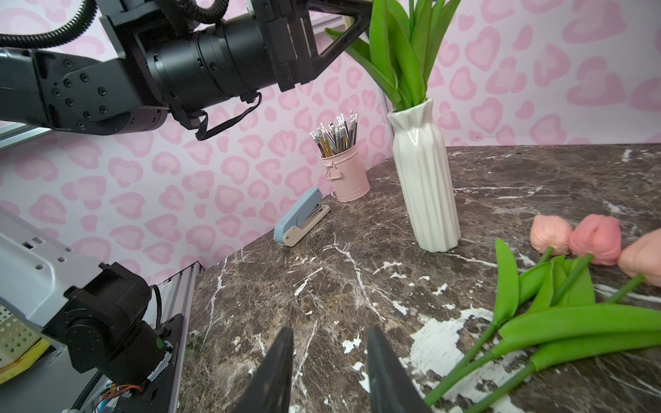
Q1. Are the fingertips left or right of the blue stapler located at <306, 212> from this viewpoint?
A) right B) left
A1. A

Q2. which direction does the white ribbed vase located at <418, 145> need to be dragged to reach the blue stapler located at <306, 212>, right or left?
A) left B) right
A2. A

Q3. quick depth q: does the white ribbed vase located at <418, 145> need to go farther from the cam or closer to the cam to get to the blue stapler located at <306, 212>?
A) farther B) closer
A3. A

Q4. Should the gripper go up or down in the frame to approach the white ribbed vase located at <418, 145>?
A) down B) up
A4. B

Q5. To drag the blue stapler located at <306, 212> across to the white ribbed vase located at <418, 145>, does it go up or down in the image?
A) up B) down
A5. A

